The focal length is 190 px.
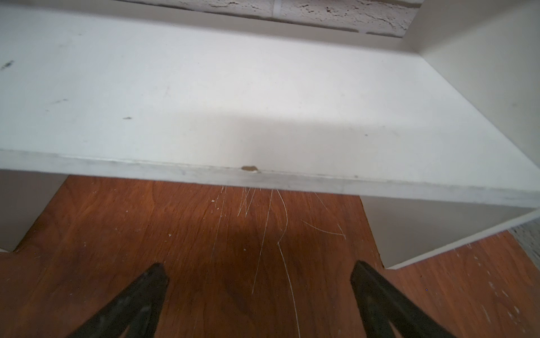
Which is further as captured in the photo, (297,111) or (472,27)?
(472,27)

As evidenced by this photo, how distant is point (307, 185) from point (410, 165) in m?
0.04

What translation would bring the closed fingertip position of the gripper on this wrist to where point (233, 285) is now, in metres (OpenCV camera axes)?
(-0.023, 0.037, 0.054)

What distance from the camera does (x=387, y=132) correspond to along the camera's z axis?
8.8cm

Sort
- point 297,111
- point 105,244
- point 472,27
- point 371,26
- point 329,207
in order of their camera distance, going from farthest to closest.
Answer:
point 371,26, point 329,207, point 105,244, point 472,27, point 297,111

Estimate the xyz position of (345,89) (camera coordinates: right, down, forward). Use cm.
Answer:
(4.7, -4.1, 10.7)

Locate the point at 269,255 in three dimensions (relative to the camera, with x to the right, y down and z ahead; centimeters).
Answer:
(0.7, 7.3, 16.5)

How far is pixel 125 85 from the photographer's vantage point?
8.9cm

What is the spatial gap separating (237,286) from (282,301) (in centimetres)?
3.6

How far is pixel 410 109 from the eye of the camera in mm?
103

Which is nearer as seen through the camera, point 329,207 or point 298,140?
point 298,140

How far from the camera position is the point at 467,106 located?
111 millimetres

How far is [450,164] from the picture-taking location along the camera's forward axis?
8.0cm

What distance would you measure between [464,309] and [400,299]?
163 millimetres

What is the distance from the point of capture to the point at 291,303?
0.15m

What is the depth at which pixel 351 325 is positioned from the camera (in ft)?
0.47

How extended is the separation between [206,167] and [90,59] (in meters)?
0.09

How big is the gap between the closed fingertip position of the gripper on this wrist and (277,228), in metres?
0.09

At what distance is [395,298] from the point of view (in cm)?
6.8

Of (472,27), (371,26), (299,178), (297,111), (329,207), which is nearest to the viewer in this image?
(299,178)

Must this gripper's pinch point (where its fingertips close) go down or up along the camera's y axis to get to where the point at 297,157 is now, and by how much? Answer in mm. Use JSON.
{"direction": "up", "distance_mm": 54}

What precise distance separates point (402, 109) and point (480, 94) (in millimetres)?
52

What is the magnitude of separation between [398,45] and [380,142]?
0.13 metres

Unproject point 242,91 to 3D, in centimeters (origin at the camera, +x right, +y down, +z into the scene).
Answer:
(-1.0, -3.6, 9.6)

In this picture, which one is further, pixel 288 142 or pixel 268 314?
pixel 268 314

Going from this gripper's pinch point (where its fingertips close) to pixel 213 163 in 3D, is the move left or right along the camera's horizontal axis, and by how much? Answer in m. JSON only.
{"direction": "left", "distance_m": 0.018}

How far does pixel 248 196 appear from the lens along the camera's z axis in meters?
0.20
